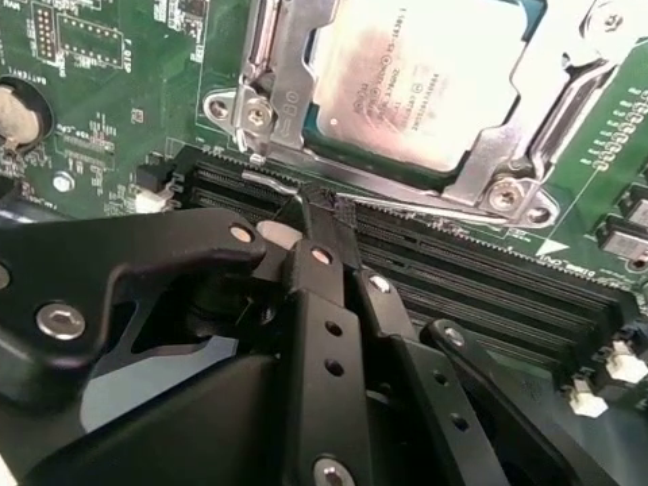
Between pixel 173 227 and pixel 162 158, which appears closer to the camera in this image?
pixel 173 227

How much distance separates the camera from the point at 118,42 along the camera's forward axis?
0.145 meters

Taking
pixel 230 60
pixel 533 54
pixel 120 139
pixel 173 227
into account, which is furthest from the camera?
pixel 120 139

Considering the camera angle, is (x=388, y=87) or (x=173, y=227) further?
(x=388, y=87)

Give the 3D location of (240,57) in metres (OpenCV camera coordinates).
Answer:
(-0.022, -0.049, 0.141)

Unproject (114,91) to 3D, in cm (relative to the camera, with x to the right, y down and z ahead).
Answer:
(-6.2, -4.5, 15.5)

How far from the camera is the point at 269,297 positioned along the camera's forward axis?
0.111 m

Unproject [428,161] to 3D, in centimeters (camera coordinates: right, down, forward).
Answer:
(2.7, -2.1, 14.1)

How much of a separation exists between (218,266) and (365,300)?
0.114 feet

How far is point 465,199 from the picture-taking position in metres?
0.147

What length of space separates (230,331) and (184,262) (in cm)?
2.2

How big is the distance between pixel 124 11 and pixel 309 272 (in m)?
0.089

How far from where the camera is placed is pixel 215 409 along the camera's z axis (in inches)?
2.86

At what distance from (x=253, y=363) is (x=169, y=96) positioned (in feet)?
0.319

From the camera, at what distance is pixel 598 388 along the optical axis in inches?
6.57

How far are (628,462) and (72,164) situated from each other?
0.207 meters

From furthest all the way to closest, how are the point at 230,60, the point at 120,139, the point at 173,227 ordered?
the point at 120,139
the point at 230,60
the point at 173,227

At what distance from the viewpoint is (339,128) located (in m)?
0.139

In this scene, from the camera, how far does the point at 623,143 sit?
0.447ft

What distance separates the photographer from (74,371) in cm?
6.4

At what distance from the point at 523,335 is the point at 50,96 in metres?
0.168

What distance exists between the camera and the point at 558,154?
0.137m
